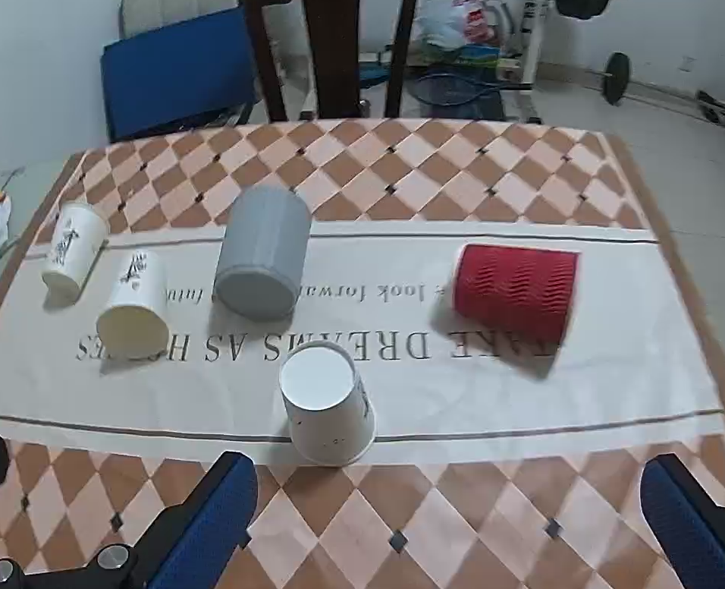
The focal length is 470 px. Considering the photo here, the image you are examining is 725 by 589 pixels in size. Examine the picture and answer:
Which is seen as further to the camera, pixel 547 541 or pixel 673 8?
pixel 673 8

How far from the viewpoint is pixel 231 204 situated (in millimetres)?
562

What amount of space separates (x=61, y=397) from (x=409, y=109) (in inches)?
66.08

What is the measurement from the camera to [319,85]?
1.11 metres

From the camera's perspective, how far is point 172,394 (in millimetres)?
410

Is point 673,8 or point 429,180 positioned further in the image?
point 673,8

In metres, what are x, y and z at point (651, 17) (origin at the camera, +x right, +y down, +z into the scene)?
(1.486, -1.576, 1.872)

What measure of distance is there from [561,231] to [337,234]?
26.0 cm

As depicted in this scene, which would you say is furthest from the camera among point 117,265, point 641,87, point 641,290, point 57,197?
point 641,87

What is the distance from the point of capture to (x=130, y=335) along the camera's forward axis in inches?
16.10

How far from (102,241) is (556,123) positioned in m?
2.06

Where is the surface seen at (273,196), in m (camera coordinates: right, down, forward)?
(-0.087, -0.094, 0.438)

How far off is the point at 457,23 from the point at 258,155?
1.57m

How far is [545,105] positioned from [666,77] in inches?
37.11

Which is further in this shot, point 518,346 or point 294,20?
point 294,20

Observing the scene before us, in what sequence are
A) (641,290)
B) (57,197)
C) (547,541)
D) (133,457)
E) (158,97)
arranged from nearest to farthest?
1. (547,541)
2. (133,457)
3. (641,290)
4. (57,197)
5. (158,97)

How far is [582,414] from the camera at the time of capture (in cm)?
37.1

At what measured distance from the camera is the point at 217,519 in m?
0.10

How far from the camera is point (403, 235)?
514 mm

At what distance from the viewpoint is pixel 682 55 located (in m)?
2.01

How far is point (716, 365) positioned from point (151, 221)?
0.69 meters

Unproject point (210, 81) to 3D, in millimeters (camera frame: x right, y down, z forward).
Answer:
(-463, -614, 1216)

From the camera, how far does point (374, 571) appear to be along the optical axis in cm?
30.7
